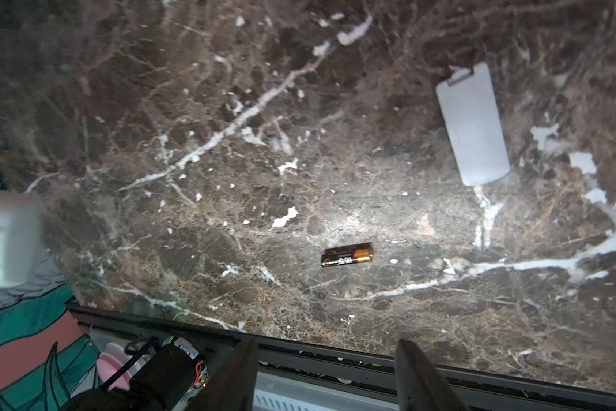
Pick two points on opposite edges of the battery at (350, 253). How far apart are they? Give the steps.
Physical size ≈ 4.3 cm
Opposite edges: (321, 257), (372, 251)
Size in pixels = √((372 − 321)² + (257 − 251)²) = 51 px
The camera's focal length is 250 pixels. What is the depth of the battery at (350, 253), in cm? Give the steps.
Distance = focal length × physical size / size in pixels = 250 × 4.3 / 51 = 21.1 cm
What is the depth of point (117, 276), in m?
0.357
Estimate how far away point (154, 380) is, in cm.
29.3
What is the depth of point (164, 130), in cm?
22.3
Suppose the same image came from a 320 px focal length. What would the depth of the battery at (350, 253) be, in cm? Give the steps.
Distance = focal length × physical size / size in pixels = 320 × 4.3 / 51 = 27.0 cm
